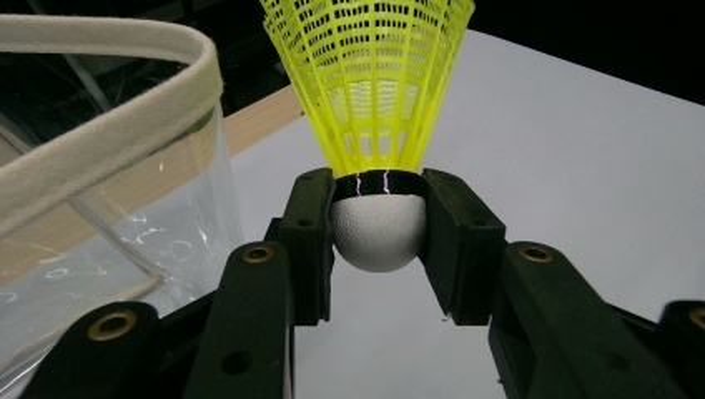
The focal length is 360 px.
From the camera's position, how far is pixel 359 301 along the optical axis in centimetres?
25.0

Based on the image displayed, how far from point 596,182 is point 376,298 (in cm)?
21.5

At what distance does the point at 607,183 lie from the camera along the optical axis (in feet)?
0.993

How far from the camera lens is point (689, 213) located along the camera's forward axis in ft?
0.909

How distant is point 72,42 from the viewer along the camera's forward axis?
110 millimetres

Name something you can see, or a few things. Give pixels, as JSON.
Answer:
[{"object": "yellow shuttlecock", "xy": [371, 92]}, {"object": "clear bag", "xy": [92, 206]}]

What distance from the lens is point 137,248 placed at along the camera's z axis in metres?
0.292

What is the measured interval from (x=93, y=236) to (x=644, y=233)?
0.440 m

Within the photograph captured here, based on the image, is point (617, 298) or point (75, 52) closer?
point (75, 52)

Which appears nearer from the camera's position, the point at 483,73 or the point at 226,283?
the point at 226,283

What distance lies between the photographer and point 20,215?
6.5cm

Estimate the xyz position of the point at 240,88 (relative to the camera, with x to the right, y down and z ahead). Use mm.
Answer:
(-440, -434, 1410)

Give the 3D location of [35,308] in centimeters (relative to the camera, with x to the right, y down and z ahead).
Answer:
(-23.5, 8.1, 26.6)

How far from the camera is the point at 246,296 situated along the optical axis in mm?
62

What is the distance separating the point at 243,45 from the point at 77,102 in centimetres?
102.6

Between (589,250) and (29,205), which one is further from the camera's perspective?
(589,250)

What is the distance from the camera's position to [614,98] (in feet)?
1.237

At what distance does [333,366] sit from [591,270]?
7.49 inches
